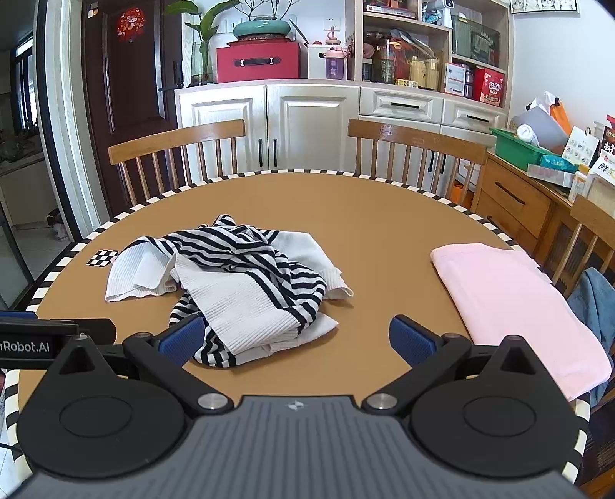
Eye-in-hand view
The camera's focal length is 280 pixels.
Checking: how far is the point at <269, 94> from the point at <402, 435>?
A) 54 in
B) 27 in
A
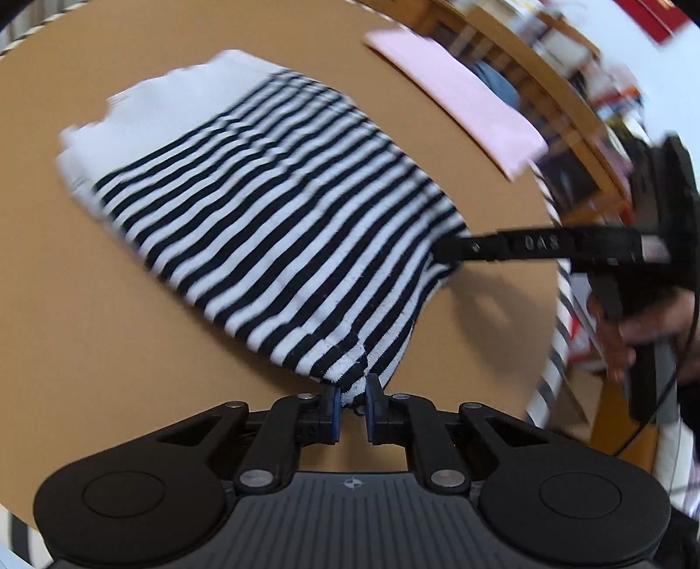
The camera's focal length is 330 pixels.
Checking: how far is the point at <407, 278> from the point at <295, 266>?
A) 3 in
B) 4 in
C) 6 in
A
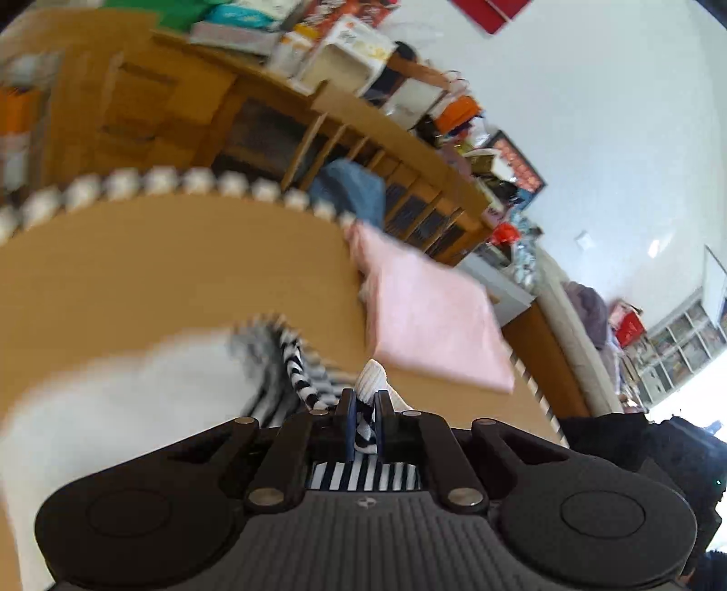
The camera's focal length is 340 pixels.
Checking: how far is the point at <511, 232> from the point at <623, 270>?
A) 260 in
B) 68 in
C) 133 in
B
